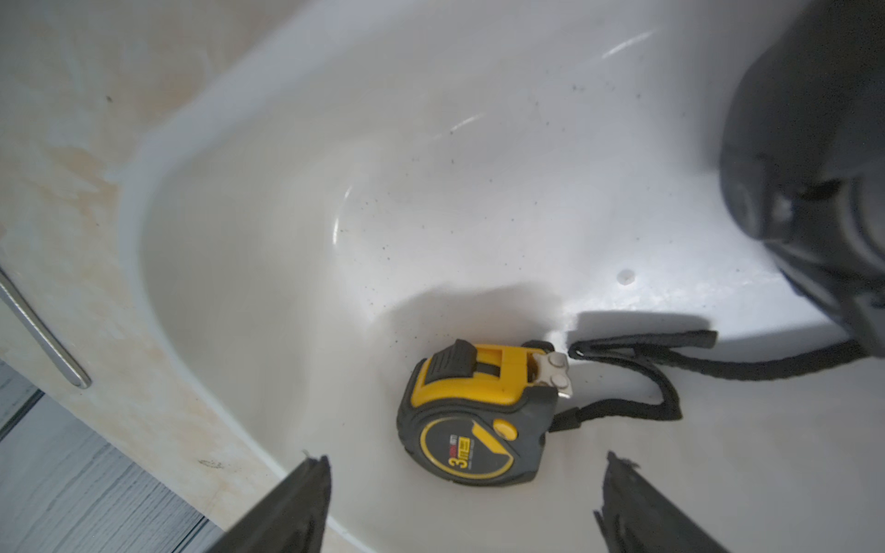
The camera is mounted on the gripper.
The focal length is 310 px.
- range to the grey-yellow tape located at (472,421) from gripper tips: 1.8 centimetres.
